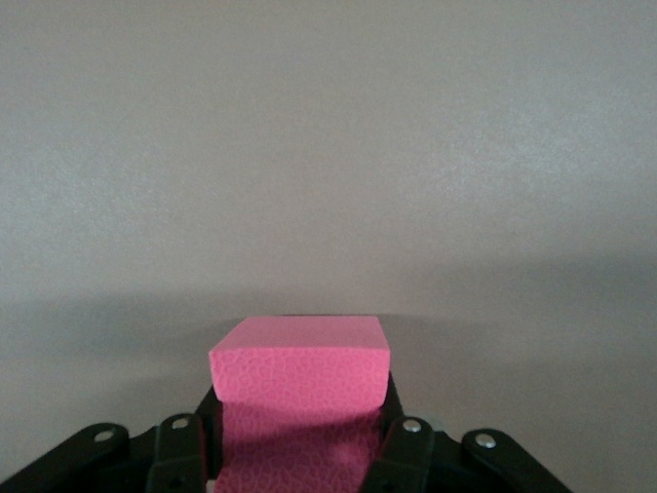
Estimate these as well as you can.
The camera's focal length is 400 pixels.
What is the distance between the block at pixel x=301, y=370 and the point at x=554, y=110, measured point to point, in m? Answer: About 0.169 metres.
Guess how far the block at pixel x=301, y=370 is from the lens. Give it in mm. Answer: That's 129 millimetres.
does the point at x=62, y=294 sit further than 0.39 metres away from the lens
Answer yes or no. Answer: No.
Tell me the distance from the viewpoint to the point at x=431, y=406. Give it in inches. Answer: Close to 7.7 inches.
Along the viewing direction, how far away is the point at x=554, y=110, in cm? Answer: I'd estimate 19.0 centimetres.
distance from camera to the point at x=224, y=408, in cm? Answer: 13.1 centimetres, roughly.
